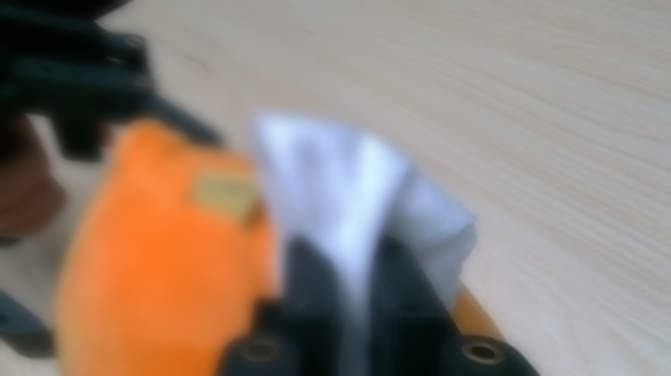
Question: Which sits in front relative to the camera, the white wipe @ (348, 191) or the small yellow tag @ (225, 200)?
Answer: The white wipe

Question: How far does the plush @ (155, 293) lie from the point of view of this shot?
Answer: Approx. 4 inches

